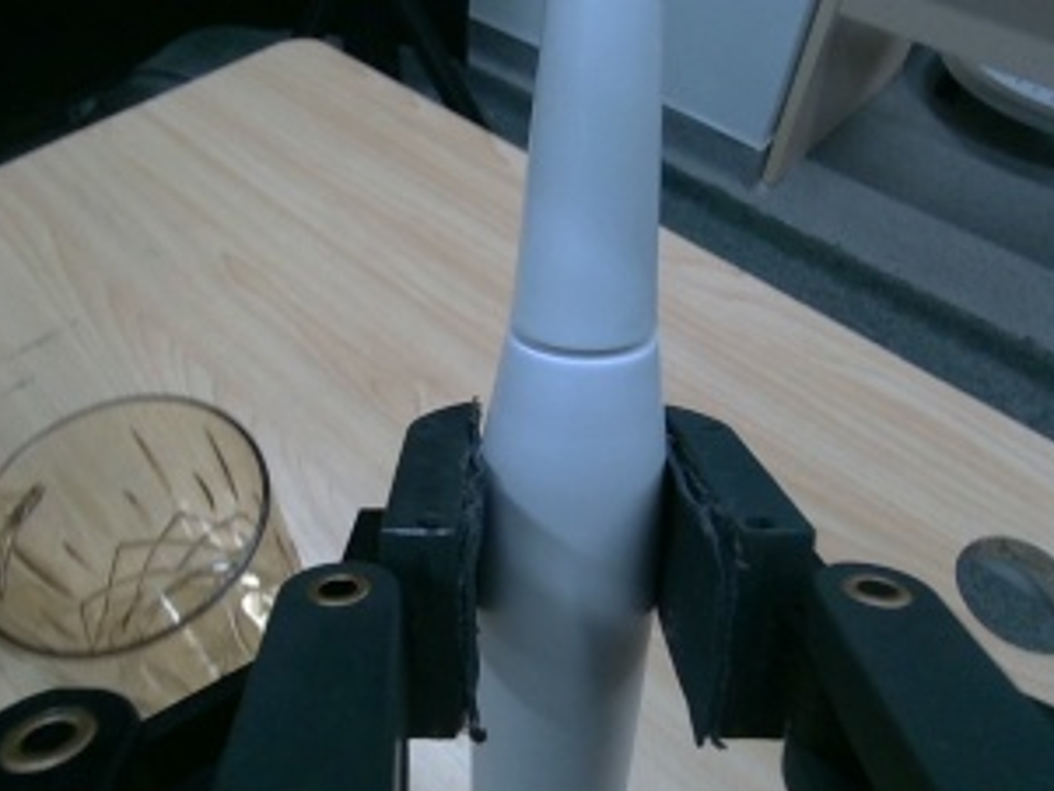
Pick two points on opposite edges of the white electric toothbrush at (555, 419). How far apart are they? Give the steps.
Actual size ≈ 2.0 cm
Opposite edges: (488, 417), (663, 423)
Size in pixels = √((663 - 488)² + (423 - 417)²) = 175 px
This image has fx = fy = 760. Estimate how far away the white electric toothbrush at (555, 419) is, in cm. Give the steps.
Depth = focal length · actual size / size in pixels = 760 · 2.0 / 175 = 8.7 cm
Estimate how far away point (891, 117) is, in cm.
152.4
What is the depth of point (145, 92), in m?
1.520
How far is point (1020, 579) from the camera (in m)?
0.300
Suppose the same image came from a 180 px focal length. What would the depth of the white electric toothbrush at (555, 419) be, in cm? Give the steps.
Depth = focal length · actual size / size in pixels = 180 · 2.0 / 175 = 2.1 cm
